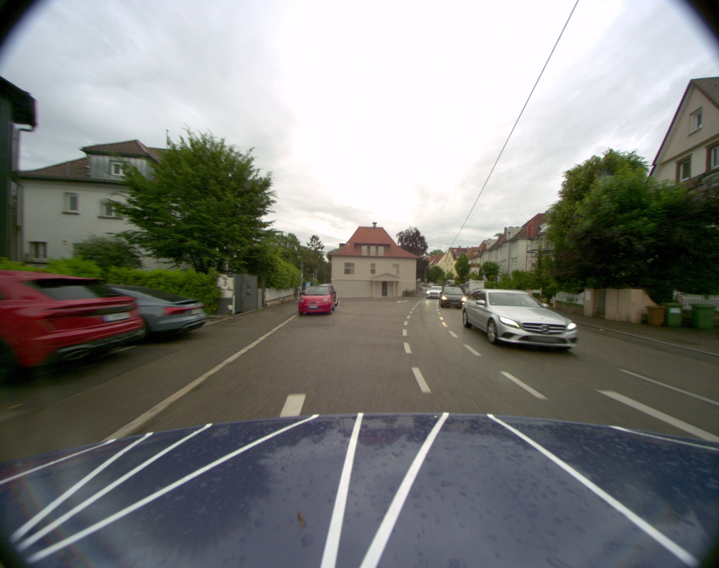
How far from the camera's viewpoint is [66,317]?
3725mm

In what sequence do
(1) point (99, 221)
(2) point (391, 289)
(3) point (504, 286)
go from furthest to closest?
1. (2) point (391, 289)
2. (3) point (504, 286)
3. (1) point (99, 221)

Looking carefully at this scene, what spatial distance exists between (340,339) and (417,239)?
43.3 meters

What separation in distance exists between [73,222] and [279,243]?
2898cm

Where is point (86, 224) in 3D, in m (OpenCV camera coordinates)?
(-17.13, -3.89, 15.78)

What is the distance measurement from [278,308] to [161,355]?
34.7 ft

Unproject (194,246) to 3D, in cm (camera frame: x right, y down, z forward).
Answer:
(-760, -185, 1155)

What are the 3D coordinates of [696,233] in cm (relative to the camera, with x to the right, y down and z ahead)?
(1405, -222, 1058)

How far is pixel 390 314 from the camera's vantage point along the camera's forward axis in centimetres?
1270

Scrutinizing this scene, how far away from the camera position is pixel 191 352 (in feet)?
19.8

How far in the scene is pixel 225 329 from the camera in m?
8.77

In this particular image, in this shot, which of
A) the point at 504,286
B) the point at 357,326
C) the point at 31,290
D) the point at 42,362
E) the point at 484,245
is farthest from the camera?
the point at 484,245

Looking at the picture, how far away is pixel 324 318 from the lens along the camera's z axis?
1252 centimetres

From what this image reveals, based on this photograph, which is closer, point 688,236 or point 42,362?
point 42,362

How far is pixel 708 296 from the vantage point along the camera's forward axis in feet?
37.9

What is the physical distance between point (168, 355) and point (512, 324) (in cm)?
805

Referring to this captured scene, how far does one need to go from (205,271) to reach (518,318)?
13320 millimetres

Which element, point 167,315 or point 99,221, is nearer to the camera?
point 167,315

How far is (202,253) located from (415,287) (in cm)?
3680

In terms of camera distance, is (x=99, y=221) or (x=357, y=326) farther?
(x=99, y=221)

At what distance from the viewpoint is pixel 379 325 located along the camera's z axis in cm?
980

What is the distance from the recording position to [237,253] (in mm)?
13013

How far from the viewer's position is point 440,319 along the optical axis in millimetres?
11261
